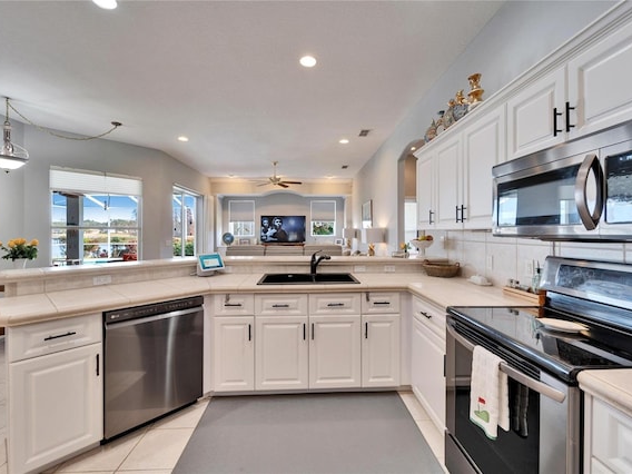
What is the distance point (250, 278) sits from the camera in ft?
8.74

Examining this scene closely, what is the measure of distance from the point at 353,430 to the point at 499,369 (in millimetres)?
1283

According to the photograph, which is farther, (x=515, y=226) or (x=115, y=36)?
(x=115, y=36)

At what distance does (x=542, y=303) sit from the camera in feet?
4.88

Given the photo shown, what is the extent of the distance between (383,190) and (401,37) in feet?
10.2

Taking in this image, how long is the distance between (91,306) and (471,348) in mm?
2085

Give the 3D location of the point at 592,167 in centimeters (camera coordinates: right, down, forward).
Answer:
(97, -24, 98)

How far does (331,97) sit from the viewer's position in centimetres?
341

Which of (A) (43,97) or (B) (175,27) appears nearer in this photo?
(B) (175,27)

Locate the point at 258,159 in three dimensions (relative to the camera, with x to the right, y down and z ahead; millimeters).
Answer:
(-1304, -1772, 6593)

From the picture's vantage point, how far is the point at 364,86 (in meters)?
3.13

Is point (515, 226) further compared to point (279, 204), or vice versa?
point (279, 204)

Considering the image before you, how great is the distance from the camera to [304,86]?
10.3ft

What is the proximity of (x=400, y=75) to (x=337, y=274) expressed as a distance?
213 centimetres

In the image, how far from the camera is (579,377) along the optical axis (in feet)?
2.66

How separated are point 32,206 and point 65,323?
160 inches

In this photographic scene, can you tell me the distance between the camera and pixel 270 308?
228cm

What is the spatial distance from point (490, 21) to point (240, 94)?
8.26 feet

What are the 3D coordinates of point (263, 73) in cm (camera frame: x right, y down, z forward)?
(-53, -166, 293)

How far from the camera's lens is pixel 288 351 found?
229 cm

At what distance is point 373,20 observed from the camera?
2.15 metres

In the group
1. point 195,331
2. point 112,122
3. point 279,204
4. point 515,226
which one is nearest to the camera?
point 515,226

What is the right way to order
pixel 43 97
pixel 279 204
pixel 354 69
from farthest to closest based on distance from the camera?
pixel 279 204, pixel 43 97, pixel 354 69
